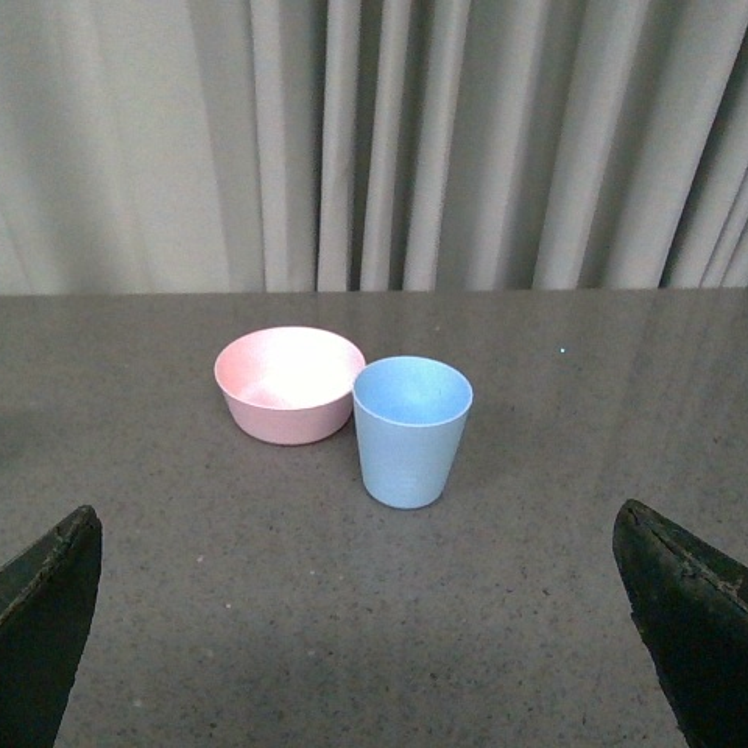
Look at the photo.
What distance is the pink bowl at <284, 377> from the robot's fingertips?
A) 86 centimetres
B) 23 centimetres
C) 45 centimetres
C
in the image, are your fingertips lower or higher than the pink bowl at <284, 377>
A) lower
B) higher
A
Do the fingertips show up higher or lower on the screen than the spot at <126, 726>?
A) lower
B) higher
B
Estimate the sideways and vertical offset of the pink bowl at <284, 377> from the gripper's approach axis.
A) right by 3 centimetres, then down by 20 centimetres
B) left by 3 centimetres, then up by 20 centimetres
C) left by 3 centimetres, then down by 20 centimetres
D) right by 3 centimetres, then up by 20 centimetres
C
